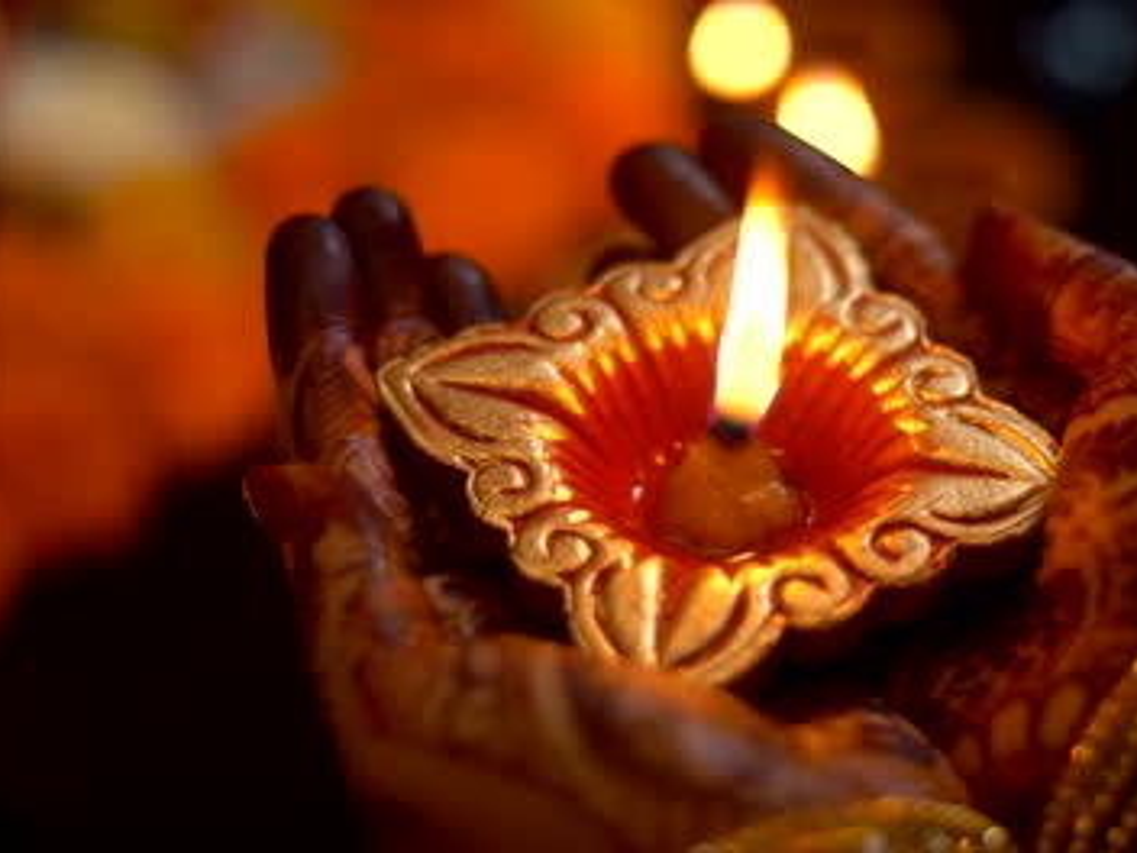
Query: Compute the norm of the vector from the spot at pixel (169,573) to the flame located at (754,311). [meters]
Result: 0.168 m
Query: Tell me which of the spot at pixel (146,579) and the flame located at (754,311) is more distant from the lens.
Result: the spot at pixel (146,579)
Query: Need to know if the spot at pixel (169,573) is further from the camera than the spot at pixel (563,373).
Result: yes
